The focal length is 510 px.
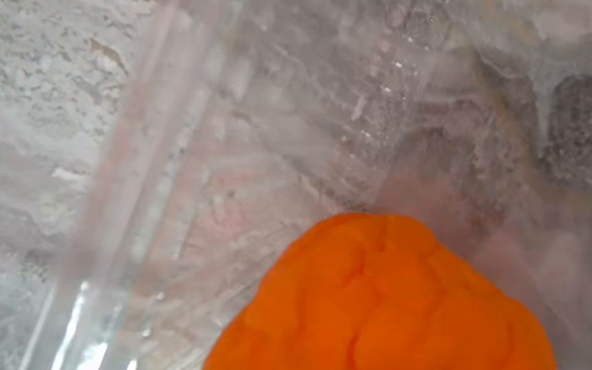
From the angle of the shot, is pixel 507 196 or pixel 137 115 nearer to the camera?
pixel 507 196

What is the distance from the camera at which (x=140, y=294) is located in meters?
0.144

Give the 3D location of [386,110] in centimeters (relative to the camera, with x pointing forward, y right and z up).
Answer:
(12.0, 2.2, 1.7)

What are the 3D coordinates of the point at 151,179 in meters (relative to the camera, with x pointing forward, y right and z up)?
(0.139, -0.036, 0.002)

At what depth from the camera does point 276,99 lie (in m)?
0.127

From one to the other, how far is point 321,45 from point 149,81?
45mm

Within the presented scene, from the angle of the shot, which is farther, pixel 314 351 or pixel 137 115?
pixel 137 115

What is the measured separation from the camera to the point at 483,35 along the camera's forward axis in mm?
111

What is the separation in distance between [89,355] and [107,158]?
49 millimetres

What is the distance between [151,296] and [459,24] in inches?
3.96

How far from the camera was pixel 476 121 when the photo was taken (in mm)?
115

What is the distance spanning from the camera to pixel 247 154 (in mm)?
131

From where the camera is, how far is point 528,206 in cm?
11.4

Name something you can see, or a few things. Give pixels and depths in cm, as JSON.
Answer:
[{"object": "orange", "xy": [377, 325], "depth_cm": 7.9}]

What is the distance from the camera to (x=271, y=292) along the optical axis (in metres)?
0.089

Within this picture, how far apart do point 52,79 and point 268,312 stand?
92 mm

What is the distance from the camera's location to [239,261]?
0.135 m

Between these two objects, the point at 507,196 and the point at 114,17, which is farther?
the point at 114,17
